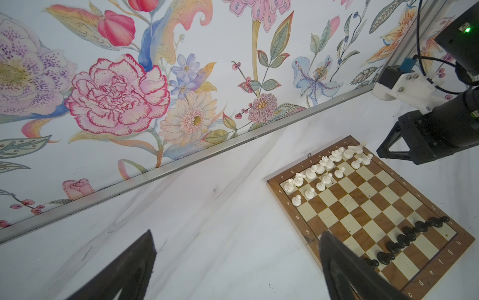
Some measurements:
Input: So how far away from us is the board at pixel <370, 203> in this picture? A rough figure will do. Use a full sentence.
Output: The board appears at a camera distance of 31cm.
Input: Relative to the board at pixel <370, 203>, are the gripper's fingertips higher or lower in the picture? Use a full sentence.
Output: The gripper's fingertips are lower in the picture.
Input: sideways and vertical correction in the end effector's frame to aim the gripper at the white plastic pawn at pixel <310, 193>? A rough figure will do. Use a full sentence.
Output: The sideways and vertical offset from the gripper's axis to the white plastic pawn at pixel <310, 193> is 14cm to the right and 12cm down.
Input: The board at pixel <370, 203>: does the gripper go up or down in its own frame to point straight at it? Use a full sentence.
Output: For pointing at the board at pixel <370, 203>, the required vertical shift in the gripper's own frame is down.
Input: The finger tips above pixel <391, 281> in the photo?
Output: Yes.
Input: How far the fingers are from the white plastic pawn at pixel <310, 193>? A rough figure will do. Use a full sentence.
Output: The Euclidean distance from the gripper fingertips to the white plastic pawn at pixel <310, 193> is 26cm.
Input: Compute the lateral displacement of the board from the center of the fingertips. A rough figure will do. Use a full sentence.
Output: The side offset from the fingertips to the board works out to 24cm to the right.
